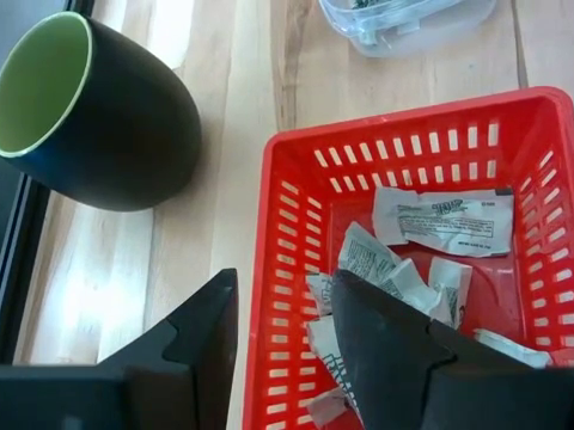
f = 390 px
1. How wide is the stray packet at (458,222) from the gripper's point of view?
about 2.8 centimetres
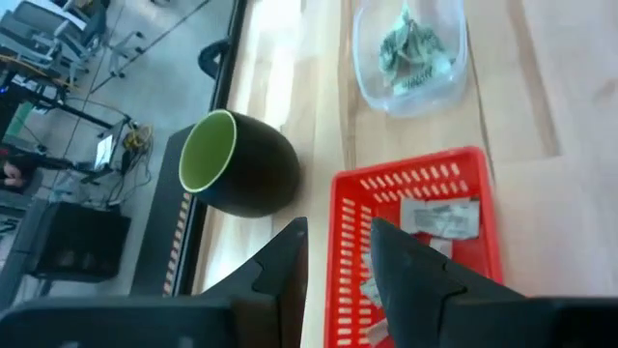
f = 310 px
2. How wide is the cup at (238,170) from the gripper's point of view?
about 12.5 centimetres
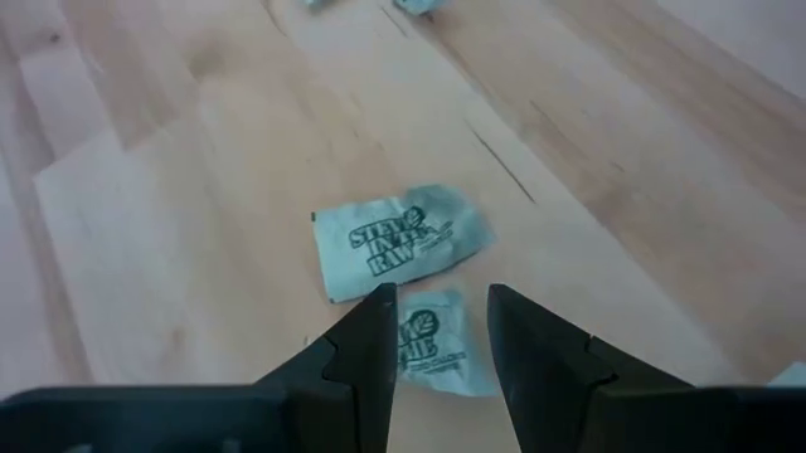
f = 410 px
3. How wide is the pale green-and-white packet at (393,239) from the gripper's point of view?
about 2.9 centimetres
